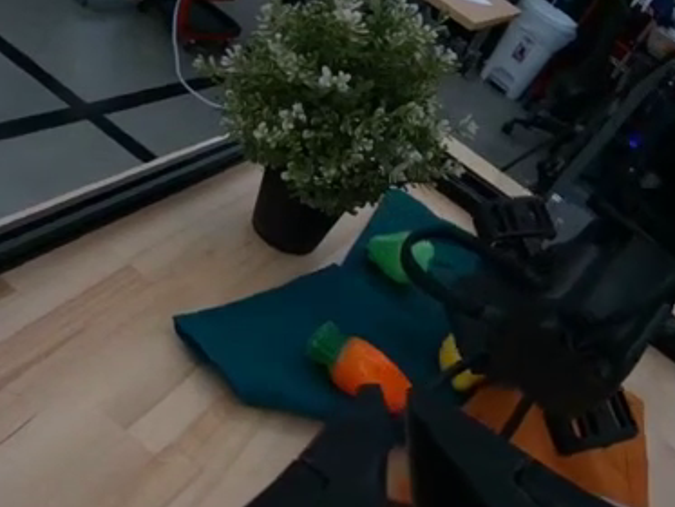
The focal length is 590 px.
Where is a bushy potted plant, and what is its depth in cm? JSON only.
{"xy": [330, 78], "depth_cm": 37.1}
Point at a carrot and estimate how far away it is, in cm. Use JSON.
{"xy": [359, 364], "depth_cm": 40.7}
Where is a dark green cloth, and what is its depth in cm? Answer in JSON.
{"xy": [250, 335], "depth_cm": 42.0}
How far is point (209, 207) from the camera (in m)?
0.515
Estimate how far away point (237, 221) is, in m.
0.519
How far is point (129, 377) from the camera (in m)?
0.364
